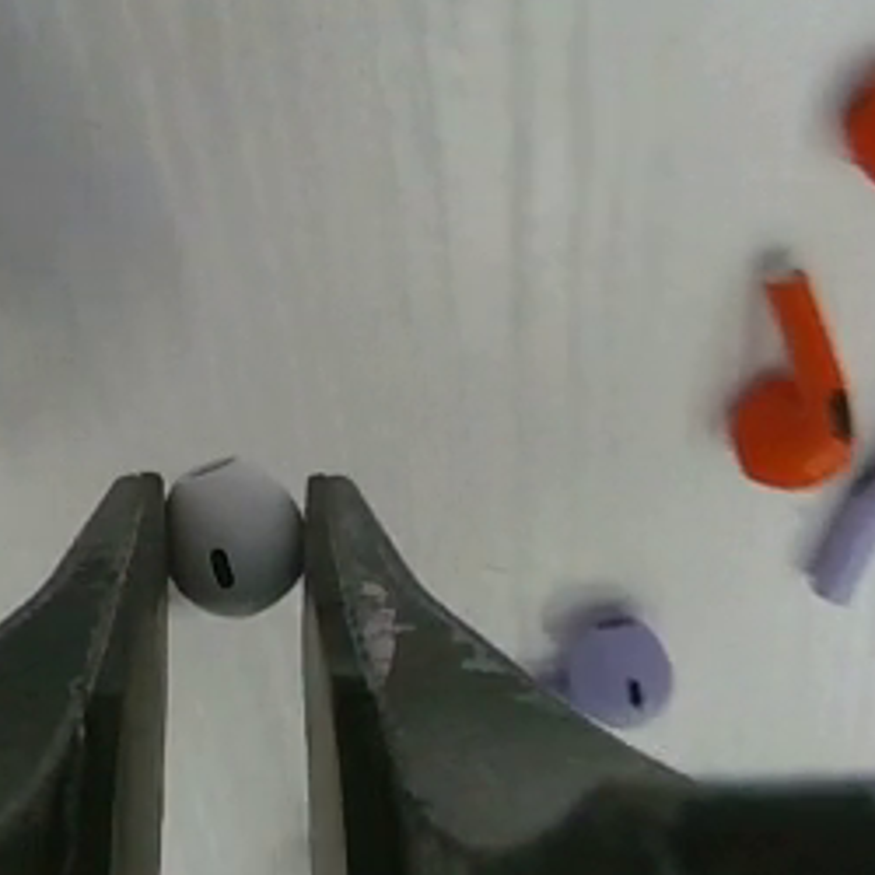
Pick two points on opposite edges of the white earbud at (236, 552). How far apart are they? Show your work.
True size ~ 1.6 cm
Endpoints: (236, 460), (236, 614)
Size in the image = 614 - 460 = 154 px
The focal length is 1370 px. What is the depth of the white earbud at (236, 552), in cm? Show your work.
Depth = focal length * true size / size in the image = 1370 * 1.6 / 154 = 14.2 cm
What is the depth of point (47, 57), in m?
0.150
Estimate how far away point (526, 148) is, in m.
0.165
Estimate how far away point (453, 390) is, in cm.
18.2
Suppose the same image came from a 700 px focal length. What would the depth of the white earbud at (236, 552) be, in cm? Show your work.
Depth = focal length * true size / size in the image = 700 * 1.6 / 154 = 7.3 cm
